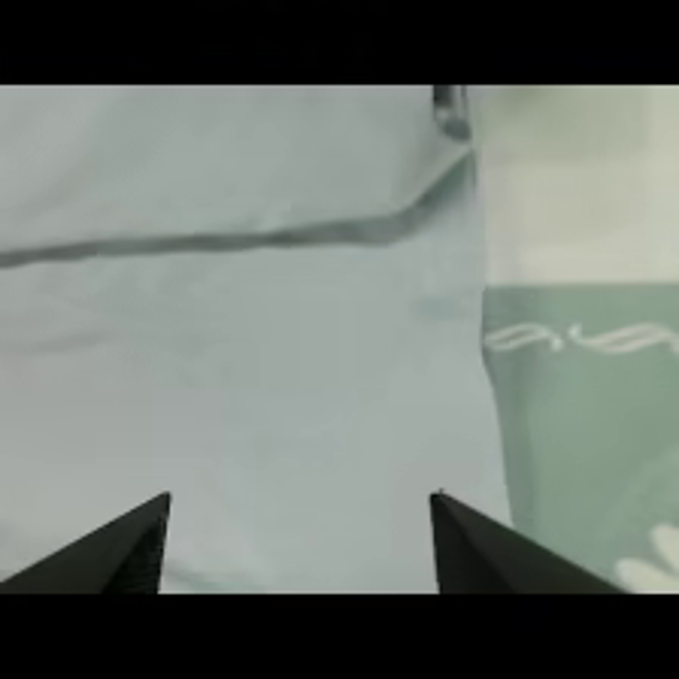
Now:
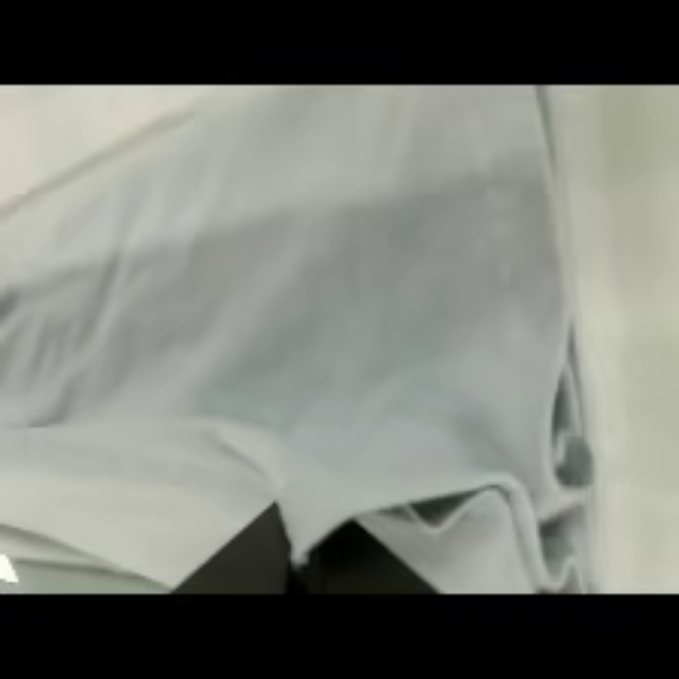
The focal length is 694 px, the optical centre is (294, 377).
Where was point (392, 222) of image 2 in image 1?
out of view
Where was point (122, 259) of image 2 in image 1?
out of view
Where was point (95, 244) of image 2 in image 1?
out of view
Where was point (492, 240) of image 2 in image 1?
out of view
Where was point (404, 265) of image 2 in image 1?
out of view
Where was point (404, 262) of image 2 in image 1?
out of view
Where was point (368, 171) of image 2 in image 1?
out of view
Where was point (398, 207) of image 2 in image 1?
out of view
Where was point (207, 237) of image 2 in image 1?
out of view
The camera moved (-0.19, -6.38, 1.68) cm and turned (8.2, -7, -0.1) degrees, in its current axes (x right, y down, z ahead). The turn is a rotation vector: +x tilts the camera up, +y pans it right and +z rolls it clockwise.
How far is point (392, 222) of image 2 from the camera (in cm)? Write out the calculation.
Same point in image 1: out of view, so can't triangulate
Depth by eye ≈ 23.2 cm
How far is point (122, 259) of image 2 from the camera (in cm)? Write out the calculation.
Same point in image 1: out of view, so can't triangulate
Depth by eye ≈ 30.4 cm
